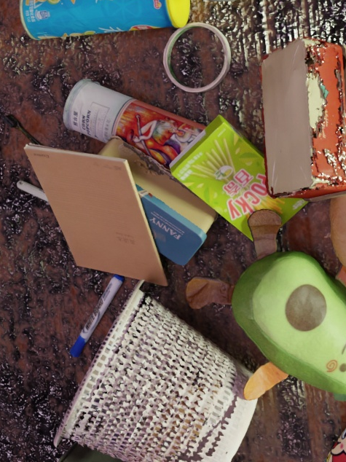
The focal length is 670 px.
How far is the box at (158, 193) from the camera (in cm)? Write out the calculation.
Edges: (99, 152), (204, 242)
Real size across the view ≈ 17.2 cm
Apparent size = √((204 - 99)² + (242 - 152)²) = 138 px
Depth = focal length · real size / apparent size = 670 · 17.2 / 138 = 83.5 cm
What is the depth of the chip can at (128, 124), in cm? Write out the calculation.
Edges: (67, 98), (189, 146)
Real size across the view ≈ 16.7 cm
Apparent size = √((189 - 67)² + (146 - 98)²) = 131 px
Depth = focal length · real size / apparent size = 670 · 16.7 / 131 = 85.4 cm
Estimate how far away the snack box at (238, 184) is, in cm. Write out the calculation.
Edges: (197, 139), (286, 223)
Real size across the view ≈ 14.3 cm
Apparent size = √((286 - 197)² + (223 - 139)²) = 122 px
Depth = focal length · real size / apparent size = 670 · 14.3 / 122 = 78.5 cm
